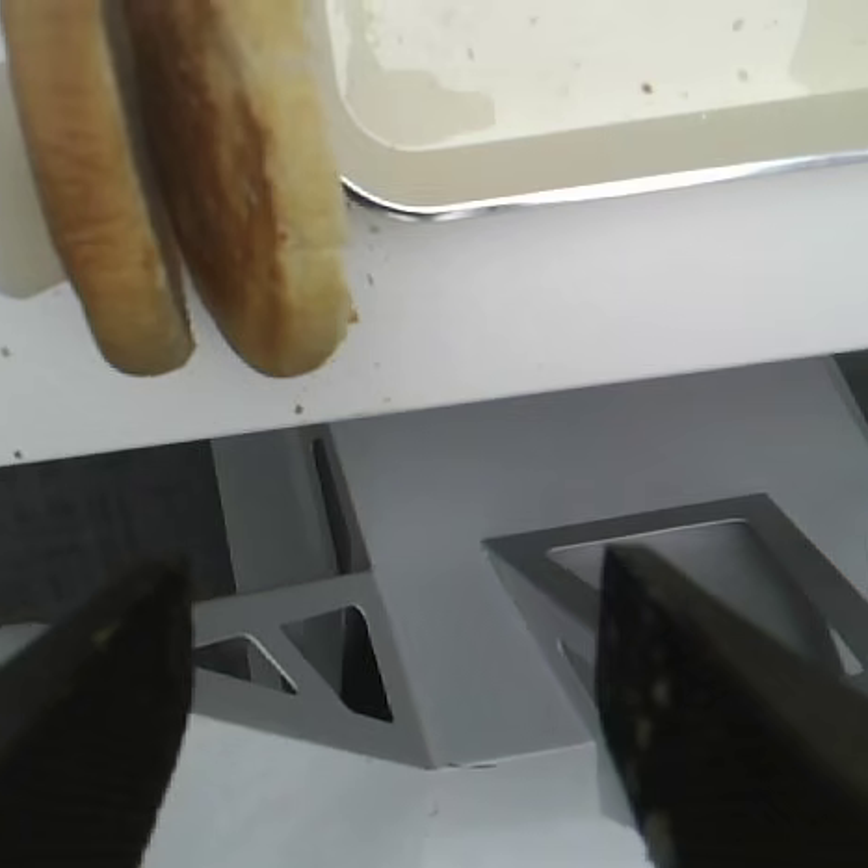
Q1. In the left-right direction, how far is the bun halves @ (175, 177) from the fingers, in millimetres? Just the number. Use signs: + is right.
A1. -42

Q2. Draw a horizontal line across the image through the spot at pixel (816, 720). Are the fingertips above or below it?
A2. above

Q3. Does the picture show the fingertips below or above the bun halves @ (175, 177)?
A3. below

